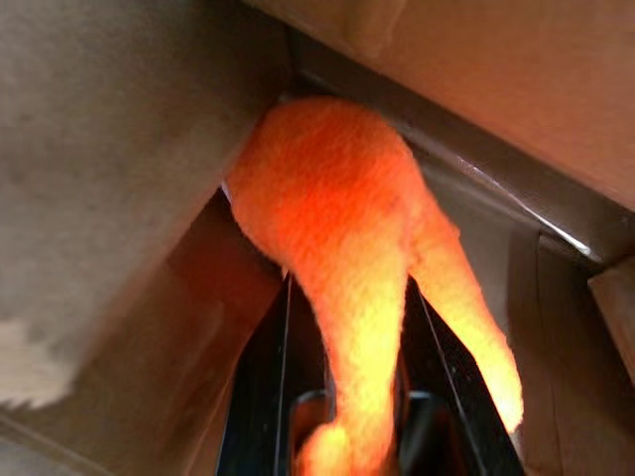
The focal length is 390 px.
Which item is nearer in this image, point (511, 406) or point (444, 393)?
point (444, 393)

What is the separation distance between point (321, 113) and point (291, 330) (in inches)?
1.65

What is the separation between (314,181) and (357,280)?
1.9cm

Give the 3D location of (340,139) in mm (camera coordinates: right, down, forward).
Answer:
(5, -18, 73)

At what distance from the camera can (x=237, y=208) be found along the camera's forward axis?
0.080 m

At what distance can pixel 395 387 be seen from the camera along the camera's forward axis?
0.062 m

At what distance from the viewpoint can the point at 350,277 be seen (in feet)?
0.214

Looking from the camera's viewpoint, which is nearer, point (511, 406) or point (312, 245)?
point (312, 245)

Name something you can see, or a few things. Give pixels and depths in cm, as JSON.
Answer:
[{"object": "orange plush toy", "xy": [342, 258], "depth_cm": 6.6}]

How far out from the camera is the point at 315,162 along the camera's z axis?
71mm

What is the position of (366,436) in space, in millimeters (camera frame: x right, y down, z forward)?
(9, 32, 62)

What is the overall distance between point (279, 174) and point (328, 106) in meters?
0.017

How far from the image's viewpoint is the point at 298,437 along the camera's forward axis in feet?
0.197

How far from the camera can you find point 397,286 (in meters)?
0.068

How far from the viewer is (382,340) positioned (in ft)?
0.208

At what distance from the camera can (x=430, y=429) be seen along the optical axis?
0.061 m

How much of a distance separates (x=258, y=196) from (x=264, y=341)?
3.1 centimetres
